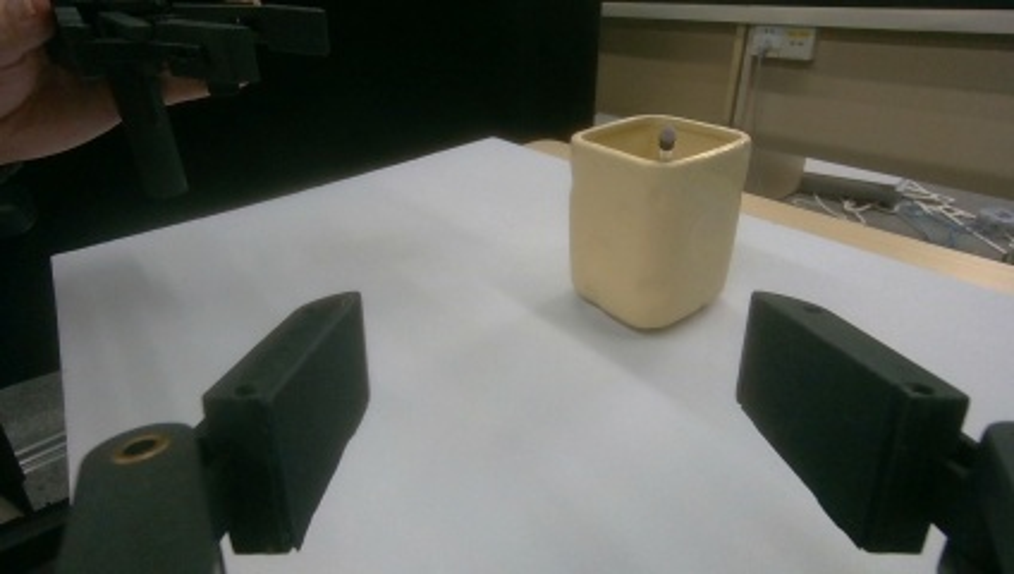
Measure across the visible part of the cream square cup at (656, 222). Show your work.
True size: about 9.8 cm
Endpoints: (570, 208), (733, 235)
Apparent size = sqrt((733 - 570)^2 + (235 - 208)^2) = 165 px
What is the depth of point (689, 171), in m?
0.268
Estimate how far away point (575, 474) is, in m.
0.238
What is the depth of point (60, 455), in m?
1.089
